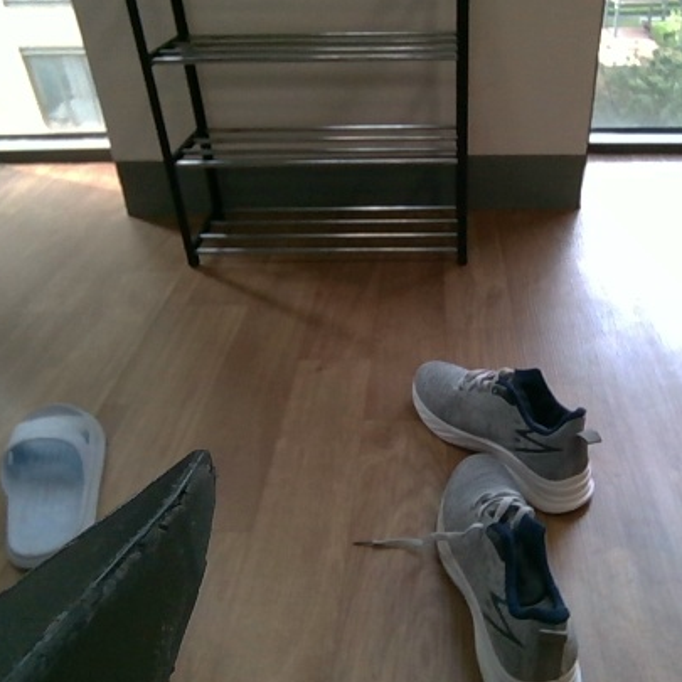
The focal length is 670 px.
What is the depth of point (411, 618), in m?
0.634
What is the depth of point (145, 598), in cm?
7.8
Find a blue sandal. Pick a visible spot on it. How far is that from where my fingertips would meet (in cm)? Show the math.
Where the fingertips would meet: at (492, 475), depth ≈ 10.0 cm
Blue sandal: at (49, 477), depth ≈ 74.9 cm
Ahead = object depth - fingertip depth = 74.9 - 10.0 = 64.9 cm
Right of the fingertips ≈ -44.7 cm
Down from the fingertips ≈ 15.0 cm
Distance = sqrt(ahead^2 + right^2 + down^2) = sqrt(64.9^2 + (-44.7)^2 + 15.0^2) = 80.2 cm
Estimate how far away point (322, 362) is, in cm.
96.7
